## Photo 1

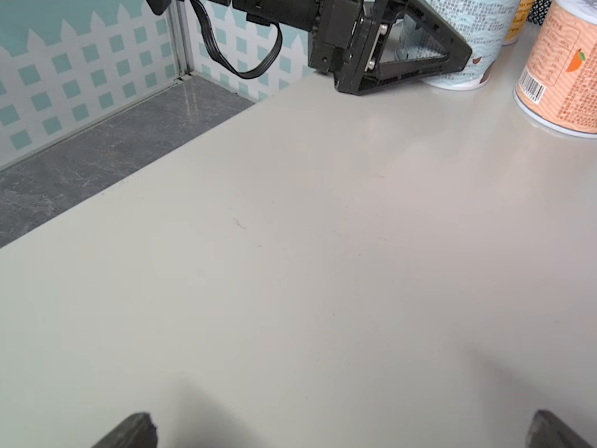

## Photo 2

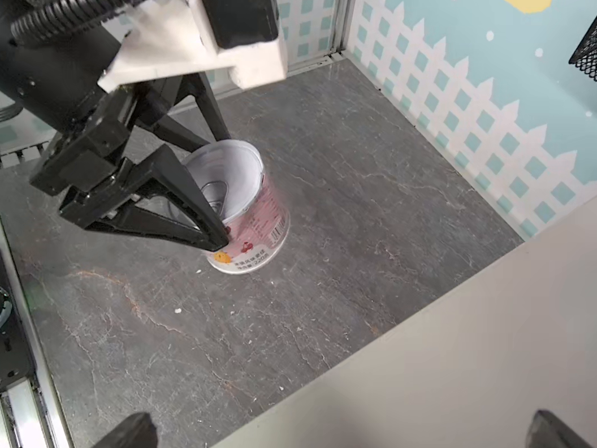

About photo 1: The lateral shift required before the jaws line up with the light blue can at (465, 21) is 85 millimetres right.
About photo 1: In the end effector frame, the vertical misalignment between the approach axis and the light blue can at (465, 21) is 86 millimetres up.
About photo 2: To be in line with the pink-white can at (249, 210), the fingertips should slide 58 millimetres left.
